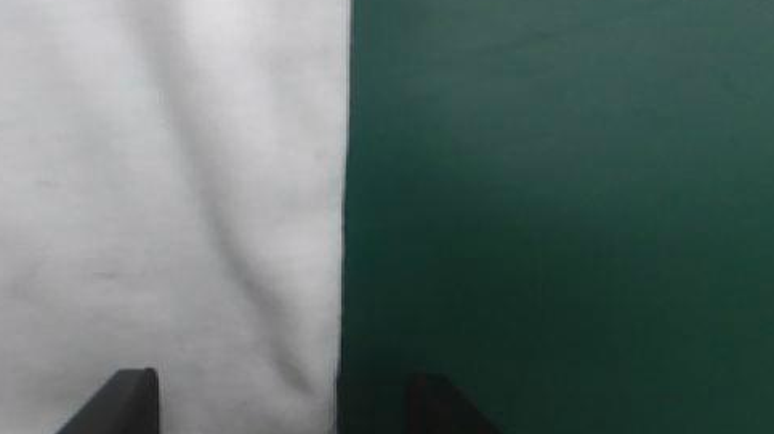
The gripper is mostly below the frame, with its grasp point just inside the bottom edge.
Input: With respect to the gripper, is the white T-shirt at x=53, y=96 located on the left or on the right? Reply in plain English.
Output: Left, as far as I can tell.
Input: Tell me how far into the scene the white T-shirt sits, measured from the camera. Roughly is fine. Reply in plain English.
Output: Roughly 12 centimetres.
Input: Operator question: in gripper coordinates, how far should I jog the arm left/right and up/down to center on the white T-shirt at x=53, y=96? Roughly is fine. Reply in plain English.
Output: It's 3 centimetres left and 5 centimetres up.
